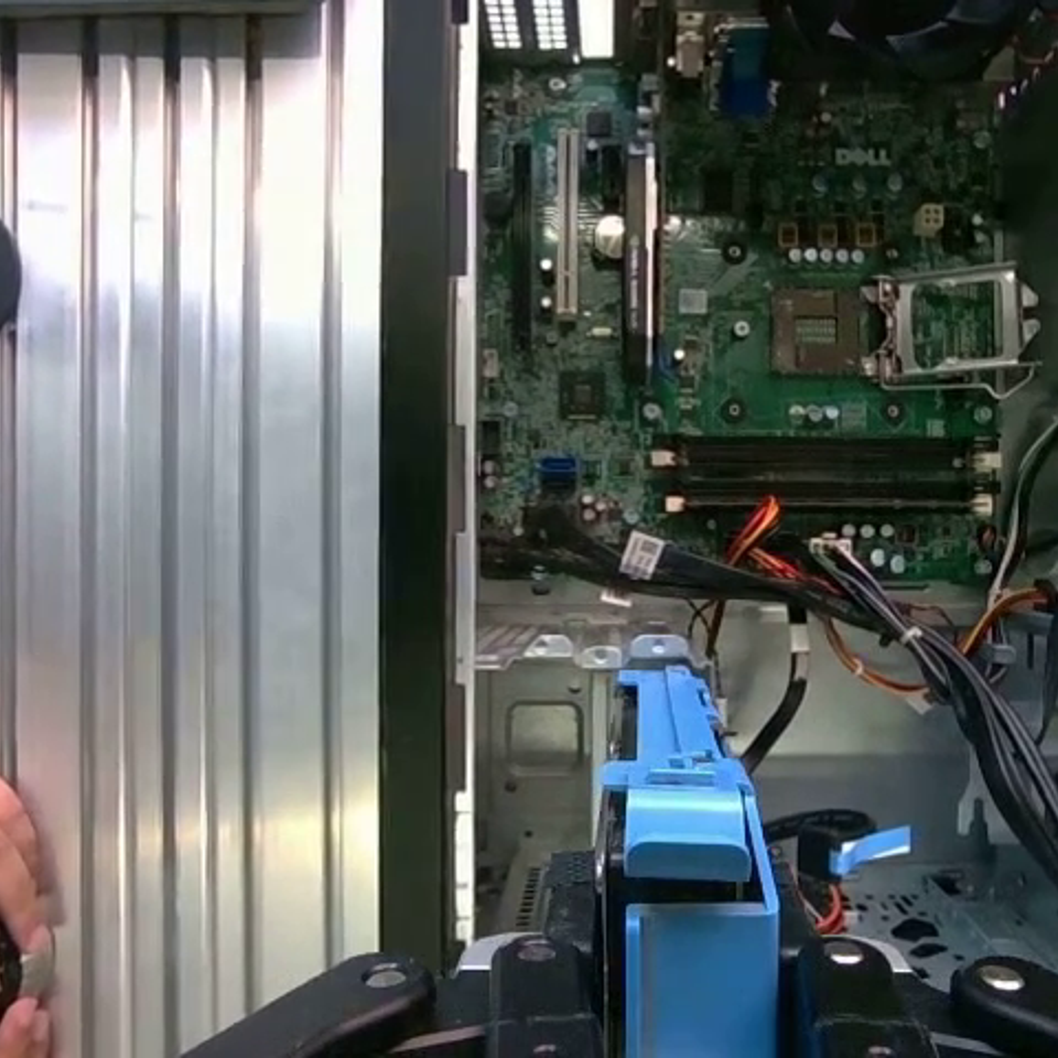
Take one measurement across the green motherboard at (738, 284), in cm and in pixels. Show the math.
True span ≈ 20.4 cm
Edge pixels: (728, 534), (746, 102)
Span in the image = √((746 - 728)² + (534 - 102)²) = 432 px
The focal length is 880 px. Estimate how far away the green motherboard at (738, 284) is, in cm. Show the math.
Depth = focal length · true span / span in the image = 880 · 20.4 / 432 = 41.6 cm
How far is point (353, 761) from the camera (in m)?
0.424
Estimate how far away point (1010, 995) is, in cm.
10.2
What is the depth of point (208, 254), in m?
0.424
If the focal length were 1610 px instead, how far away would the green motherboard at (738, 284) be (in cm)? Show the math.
Depth = focal length · true span / span in the image = 1610 · 20.4 / 432 = 76.0 cm
